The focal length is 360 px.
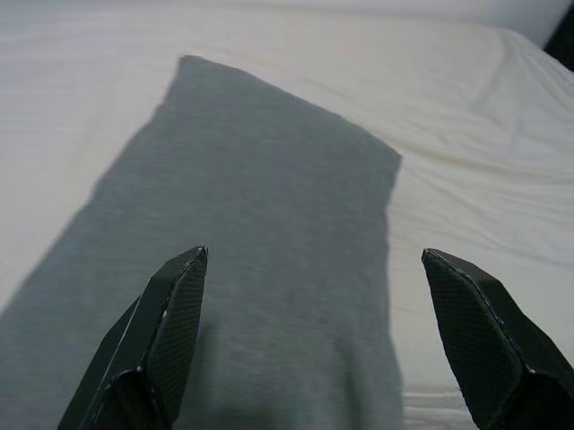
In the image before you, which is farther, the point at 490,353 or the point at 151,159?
the point at 151,159

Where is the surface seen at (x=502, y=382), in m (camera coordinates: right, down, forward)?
(0.043, 0.035, 0.073)

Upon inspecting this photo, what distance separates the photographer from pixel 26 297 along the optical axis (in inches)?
7.51

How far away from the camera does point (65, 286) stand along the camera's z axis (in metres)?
0.193

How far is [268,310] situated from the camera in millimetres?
195

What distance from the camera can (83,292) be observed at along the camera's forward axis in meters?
0.190

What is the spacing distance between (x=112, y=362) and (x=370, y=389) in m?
0.168

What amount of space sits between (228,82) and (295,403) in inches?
10.92

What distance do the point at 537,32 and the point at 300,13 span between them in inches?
24.46

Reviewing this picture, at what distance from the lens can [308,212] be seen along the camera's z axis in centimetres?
24.9

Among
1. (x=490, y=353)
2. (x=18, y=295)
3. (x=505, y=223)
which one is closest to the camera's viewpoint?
(x=490, y=353)

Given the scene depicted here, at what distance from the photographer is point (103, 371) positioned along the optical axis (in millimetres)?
68

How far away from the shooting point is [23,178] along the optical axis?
1.281 feet

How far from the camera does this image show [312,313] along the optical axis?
204mm

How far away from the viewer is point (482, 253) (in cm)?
41.1

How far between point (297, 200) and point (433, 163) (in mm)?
337

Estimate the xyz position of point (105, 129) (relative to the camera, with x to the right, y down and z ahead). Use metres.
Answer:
(-0.229, -0.102, 0.461)

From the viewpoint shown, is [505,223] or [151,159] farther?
[505,223]

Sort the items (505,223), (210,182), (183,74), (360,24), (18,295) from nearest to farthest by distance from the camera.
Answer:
(18,295) < (210,182) < (183,74) < (505,223) < (360,24)

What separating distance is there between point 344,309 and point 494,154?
452 mm

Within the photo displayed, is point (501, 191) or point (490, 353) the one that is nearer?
point (490, 353)

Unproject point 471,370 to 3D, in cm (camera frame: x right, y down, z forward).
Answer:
(4.3, 3.7, 8.4)

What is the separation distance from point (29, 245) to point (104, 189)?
14.7 centimetres
